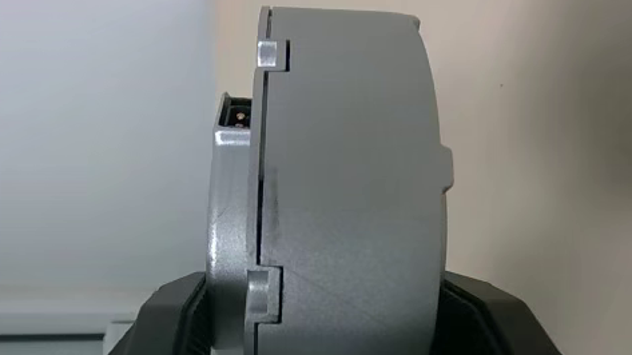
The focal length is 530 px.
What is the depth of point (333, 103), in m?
0.089
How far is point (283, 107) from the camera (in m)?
0.089
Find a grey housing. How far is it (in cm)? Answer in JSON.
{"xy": [328, 278], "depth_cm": 8.0}
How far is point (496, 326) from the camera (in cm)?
7.4
